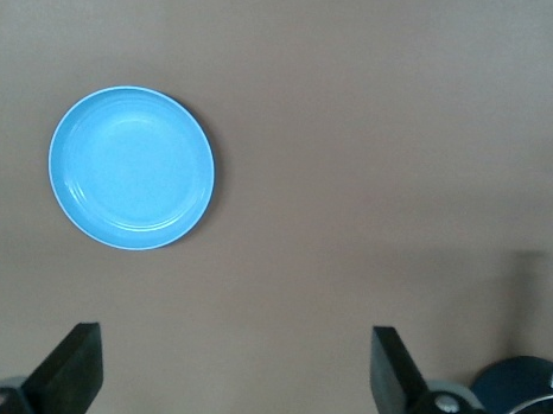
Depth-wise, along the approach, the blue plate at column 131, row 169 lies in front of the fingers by 0.40 m.
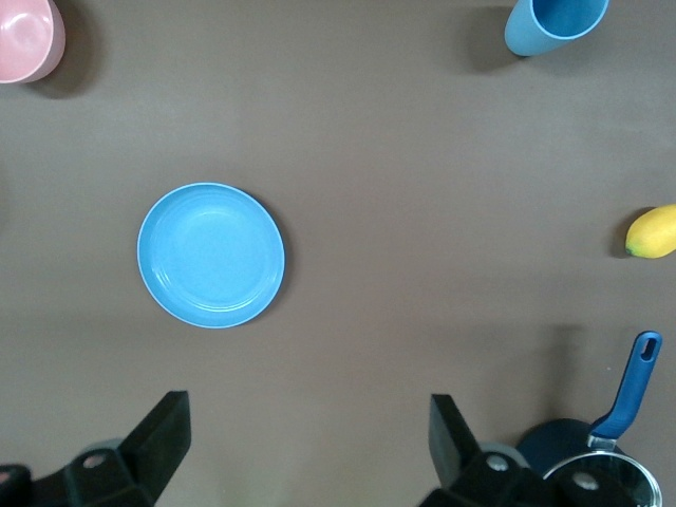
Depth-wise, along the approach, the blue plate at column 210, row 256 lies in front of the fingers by 0.40 m.
